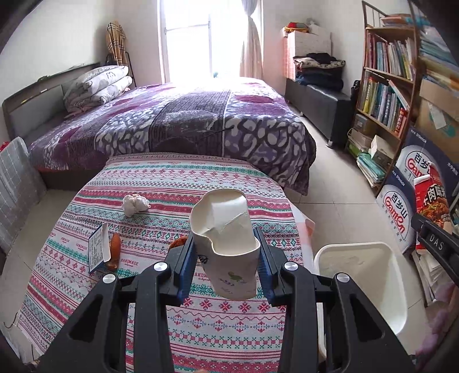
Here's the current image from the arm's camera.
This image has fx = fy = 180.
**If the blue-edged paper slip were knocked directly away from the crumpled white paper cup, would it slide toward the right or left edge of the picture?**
left

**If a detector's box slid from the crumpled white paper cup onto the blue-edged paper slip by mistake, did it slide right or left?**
left

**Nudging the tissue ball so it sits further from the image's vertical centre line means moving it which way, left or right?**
left

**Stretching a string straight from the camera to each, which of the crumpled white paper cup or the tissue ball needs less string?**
the crumpled white paper cup

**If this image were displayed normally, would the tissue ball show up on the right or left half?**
left

